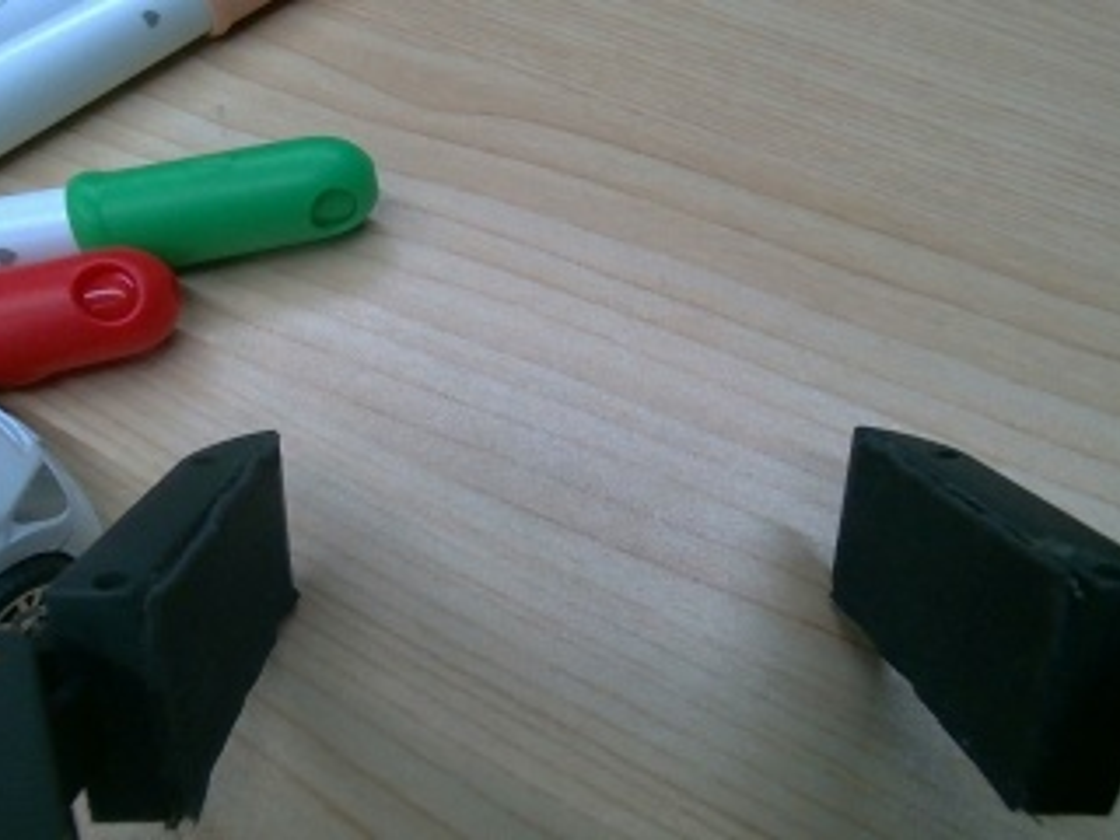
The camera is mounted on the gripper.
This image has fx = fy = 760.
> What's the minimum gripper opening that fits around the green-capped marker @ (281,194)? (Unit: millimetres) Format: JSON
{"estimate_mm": 15}
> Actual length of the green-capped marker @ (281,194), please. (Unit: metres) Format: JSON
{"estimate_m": 0.05}
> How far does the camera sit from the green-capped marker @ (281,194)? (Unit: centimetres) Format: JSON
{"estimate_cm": 12}
